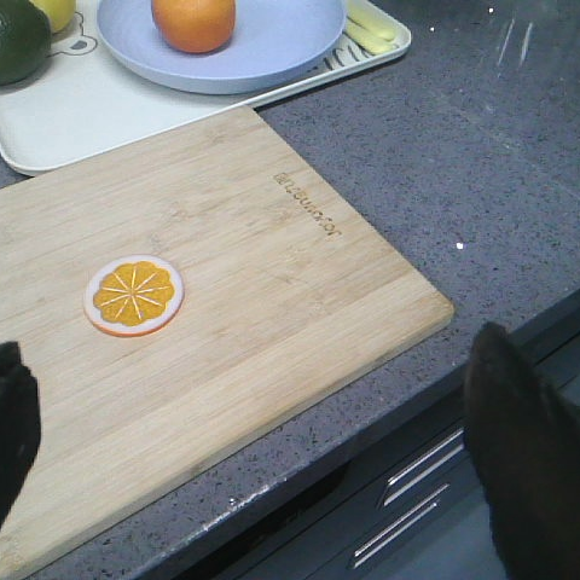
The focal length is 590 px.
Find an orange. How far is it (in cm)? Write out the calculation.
Location: (192, 24)
Edges: (157, 26), (233, 26)
Apparent size = 233 − 157 = 76 px
Actual size ≈ 6.6 cm
Distance from the camera = focal length × actual size / apparent size = 590 × 6.6 / 76 = 51.2 cm
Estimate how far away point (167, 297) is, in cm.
34.7
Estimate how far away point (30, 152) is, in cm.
45.2
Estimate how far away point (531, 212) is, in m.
0.418
